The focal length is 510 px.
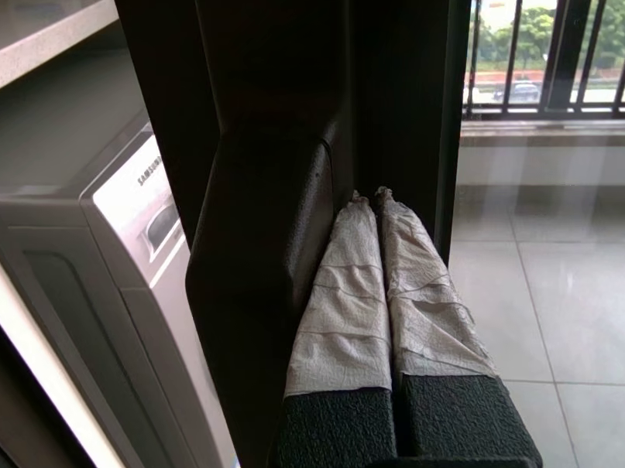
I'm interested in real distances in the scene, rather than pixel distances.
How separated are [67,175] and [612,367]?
4.993 feet

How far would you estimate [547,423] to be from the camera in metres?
1.311

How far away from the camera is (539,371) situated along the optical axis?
1.455 metres

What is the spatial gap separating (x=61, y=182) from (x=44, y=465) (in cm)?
32.4

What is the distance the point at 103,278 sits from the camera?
600 mm

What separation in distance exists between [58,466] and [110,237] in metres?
0.254

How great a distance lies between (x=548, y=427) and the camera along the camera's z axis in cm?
130.2

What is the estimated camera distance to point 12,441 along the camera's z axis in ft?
1.075

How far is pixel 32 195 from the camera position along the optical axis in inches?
22.03

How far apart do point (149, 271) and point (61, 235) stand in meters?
0.103

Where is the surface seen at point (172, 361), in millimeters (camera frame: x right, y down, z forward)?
(-189, 172, 680)

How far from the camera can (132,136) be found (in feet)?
2.145

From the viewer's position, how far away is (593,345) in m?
1.515

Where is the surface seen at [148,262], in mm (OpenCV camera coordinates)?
(-194, 34, 602)
